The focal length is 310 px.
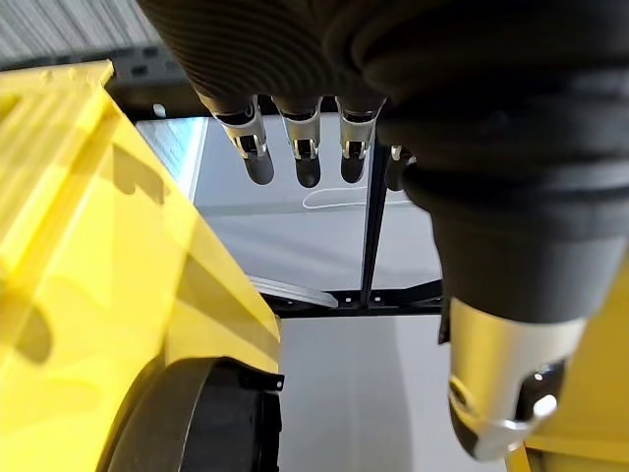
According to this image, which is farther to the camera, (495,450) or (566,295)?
(495,450)

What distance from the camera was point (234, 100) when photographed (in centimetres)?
10.5

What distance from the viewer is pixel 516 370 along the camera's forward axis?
6.4 centimetres

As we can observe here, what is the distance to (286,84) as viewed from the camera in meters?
0.08

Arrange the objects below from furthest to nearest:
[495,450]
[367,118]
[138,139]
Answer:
[138,139]
[367,118]
[495,450]

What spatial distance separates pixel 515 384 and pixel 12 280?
0.16m

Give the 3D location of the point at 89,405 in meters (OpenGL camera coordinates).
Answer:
(-0.102, -0.067, -0.136)

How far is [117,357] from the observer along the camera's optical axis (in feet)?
0.50

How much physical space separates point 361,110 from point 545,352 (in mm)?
123

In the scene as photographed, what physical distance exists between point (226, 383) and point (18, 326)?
13.4 cm

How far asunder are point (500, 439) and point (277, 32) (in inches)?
4.12

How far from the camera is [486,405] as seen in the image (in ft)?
0.23

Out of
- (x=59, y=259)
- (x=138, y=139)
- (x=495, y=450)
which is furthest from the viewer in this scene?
(x=138, y=139)

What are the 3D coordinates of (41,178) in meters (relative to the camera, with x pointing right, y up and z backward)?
(-0.113, 0.030, -0.125)

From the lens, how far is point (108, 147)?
15.4 centimetres

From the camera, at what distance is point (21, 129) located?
0.443 feet

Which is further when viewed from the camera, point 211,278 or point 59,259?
point 211,278

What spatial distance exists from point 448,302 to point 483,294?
11 millimetres

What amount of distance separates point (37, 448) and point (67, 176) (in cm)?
11.0

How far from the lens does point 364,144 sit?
0.18 meters

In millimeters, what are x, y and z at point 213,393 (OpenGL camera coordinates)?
(-73, -95, -209)

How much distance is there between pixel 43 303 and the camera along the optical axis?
118mm
